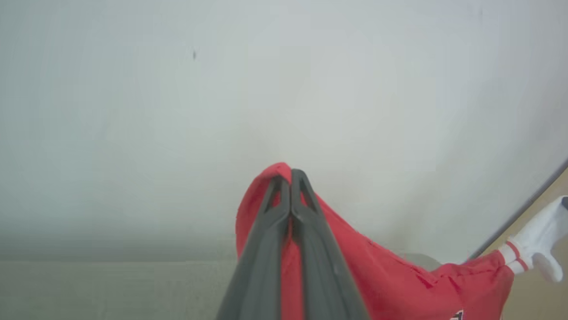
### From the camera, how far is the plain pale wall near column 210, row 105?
36 centimetres

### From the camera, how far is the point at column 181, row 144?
37 centimetres

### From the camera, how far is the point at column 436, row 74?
49 centimetres

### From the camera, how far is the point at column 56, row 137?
30 centimetres

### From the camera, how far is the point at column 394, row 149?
57 centimetres

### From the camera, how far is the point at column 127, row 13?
27 centimetres

